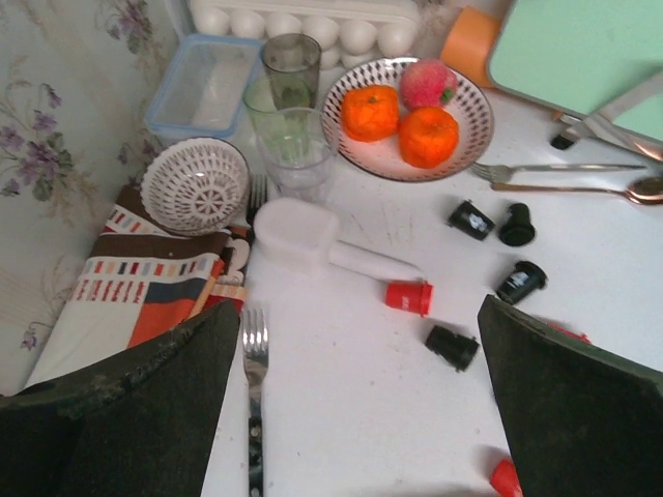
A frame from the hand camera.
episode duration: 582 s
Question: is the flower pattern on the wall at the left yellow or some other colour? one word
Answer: Purple

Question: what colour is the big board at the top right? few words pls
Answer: pale mint green

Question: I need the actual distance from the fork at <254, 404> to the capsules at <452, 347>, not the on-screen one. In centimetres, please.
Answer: 18.6 cm

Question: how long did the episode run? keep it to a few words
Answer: 582 s

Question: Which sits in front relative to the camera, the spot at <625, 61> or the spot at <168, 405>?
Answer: The spot at <168, 405>

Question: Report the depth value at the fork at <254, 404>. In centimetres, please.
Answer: 36.6 cm

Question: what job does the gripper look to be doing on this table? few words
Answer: picking up scattered capsules

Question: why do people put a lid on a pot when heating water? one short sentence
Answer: It keeps the heat in so the water boils faster.

